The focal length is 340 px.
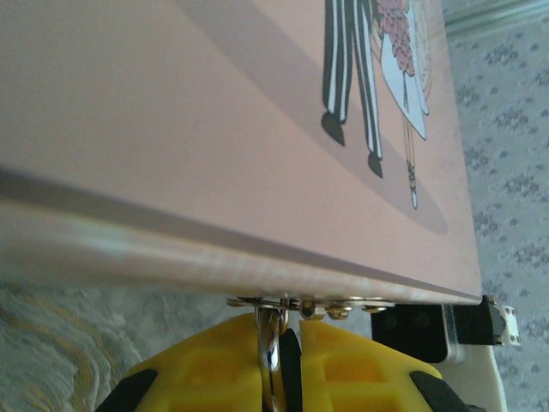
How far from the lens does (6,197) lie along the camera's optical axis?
3.0 cm

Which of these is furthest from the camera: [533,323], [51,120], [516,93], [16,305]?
[516,93]

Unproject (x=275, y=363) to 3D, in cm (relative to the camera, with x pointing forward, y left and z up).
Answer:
(6.4, 0.1, -3.0)

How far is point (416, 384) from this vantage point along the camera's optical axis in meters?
0.057

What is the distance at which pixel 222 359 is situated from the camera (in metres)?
0.067

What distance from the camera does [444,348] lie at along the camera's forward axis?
158 mm

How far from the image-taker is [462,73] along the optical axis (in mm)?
610

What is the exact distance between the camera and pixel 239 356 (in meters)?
0.068

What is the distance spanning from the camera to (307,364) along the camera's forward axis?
64 mm

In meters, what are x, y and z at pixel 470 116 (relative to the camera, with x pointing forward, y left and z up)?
(0.599, -0.344, 0.162)

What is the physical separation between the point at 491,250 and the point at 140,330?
60.3cm

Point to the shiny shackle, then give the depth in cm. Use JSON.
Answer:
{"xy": [270, 344], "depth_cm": 7.0}

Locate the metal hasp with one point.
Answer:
(309, 302)

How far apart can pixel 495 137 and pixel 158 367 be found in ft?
2.195

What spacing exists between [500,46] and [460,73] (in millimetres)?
72

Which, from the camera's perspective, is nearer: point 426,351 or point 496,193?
point 426,351

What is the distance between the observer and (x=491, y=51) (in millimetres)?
590

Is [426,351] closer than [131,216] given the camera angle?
No

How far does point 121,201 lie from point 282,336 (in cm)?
4.9
